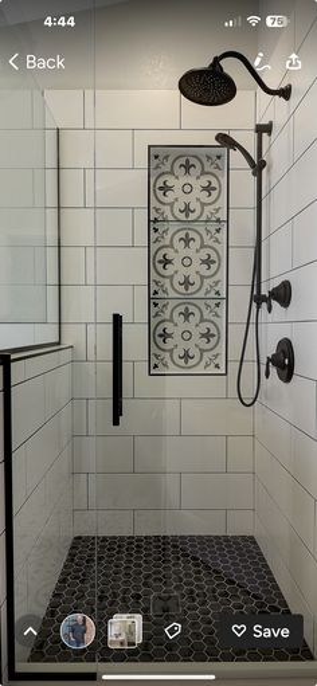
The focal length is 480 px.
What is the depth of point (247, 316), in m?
2.35
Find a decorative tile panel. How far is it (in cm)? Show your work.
Location: (187, 259)
Edges: (187, 147), (187, 372)
Apparent size = 372 - 147 = 225 px
Physical size ≈ 110.8 cm
Distance = focal length × physical size / apparent size = 480 × 110.8 / 225 = 236.4 cm
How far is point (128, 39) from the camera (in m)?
2.21
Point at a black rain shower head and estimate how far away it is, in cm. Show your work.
Location: (220, 82)
Edges: (179, 83), (289, 85)
Apparent size = √((289 - 179)² + (85 - 83)²) = 110 px
Physical size ≈ 48.2 cm
Distance = focal length × physical size / apparent size = 480 × 48.2 / 110 = 210.3 cm
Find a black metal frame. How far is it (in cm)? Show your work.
Location: (226, 257)
Edges: (188, 375), (191, 147)
Apparent size = √((191 - 188)² + (375 - 147)²) = 228 px
Physical size ≈ 112.9 cm
Distance = focal length × physical size / apparent size = 480 × 112.9 / 228 = 237.7 cm
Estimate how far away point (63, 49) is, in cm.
225.6
